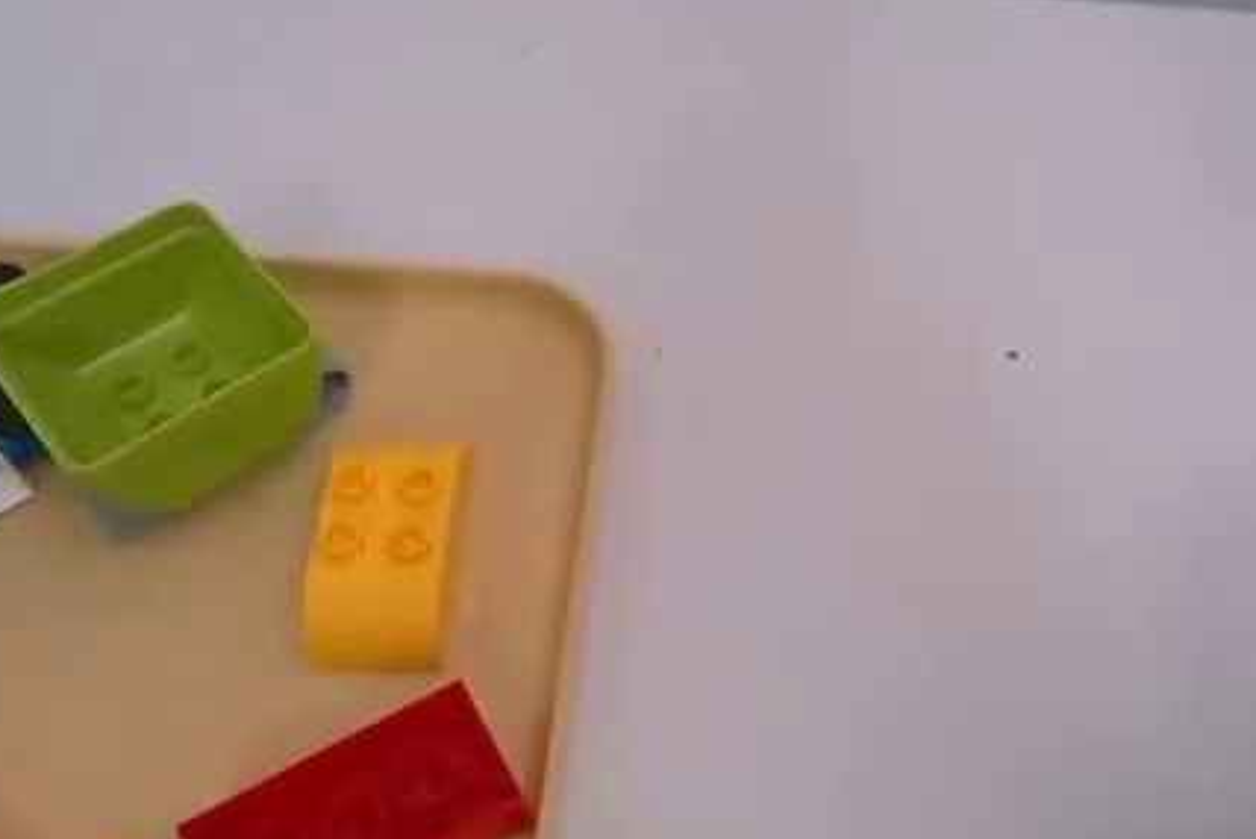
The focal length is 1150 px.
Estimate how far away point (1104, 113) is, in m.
0.406
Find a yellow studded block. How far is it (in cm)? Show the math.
Pixel: (383, 560)
Endpoints: (369, 669), (393, 443)
Apparent span = √((393 - 369)² + (669 - 443)²) = 227 px
Real span ≈ 5.7 cm
Distance from the camera = focal length × real span / apparent span = 1150 × 5.7 / 227 = 28.9 cm
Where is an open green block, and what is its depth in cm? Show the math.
Pixel: (148, 354)
Endpoints: (80, 252), (242, 476)
Apparent span = √((242 - 80)² + (476 - 252)²) = 276 px
Real span ≈ 6.9 cm
Distance from the camera = focal length × real span / apparent span = 1150 × 6.9 / 276 = 28.8 cm
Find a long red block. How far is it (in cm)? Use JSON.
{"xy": [360, 831], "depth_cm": 23.7}
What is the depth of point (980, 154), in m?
0.392
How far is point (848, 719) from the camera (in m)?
0.281
